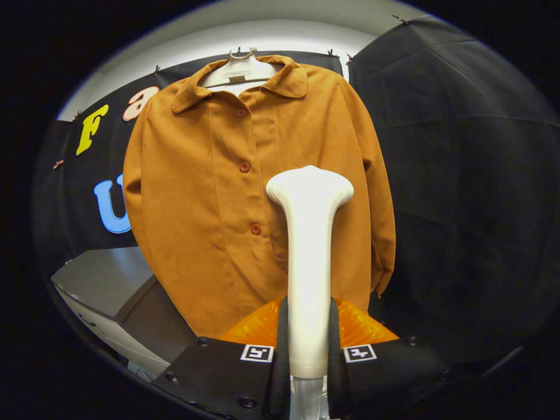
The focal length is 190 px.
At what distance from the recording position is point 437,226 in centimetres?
46.1

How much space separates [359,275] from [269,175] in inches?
9.60

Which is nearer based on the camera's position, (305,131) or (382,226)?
(305,131)

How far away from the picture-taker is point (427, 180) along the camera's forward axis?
49.6 cm

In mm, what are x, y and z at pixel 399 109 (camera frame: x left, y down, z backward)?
(-460, -488, -564)

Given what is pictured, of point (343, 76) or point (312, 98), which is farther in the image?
point (343, 76)

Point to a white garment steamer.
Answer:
(310, 233)

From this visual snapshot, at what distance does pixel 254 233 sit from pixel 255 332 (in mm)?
192

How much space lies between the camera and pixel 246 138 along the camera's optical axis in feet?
0.880

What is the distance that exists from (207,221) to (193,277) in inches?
4.12

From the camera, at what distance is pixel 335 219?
0.932ft

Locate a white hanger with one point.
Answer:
(240,69)

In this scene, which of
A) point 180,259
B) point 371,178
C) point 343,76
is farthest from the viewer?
point 343,76

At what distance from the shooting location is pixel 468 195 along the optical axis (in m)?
0.334

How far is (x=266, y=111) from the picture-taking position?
0.876 ft

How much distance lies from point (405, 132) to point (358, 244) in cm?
60.8

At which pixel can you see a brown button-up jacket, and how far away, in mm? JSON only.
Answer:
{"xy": [213, 192], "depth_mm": 270}

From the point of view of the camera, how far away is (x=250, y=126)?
26.6cm

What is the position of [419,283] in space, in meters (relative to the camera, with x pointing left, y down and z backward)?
(-0.505, 0.315, -0.516)

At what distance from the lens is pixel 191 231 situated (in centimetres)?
26.6
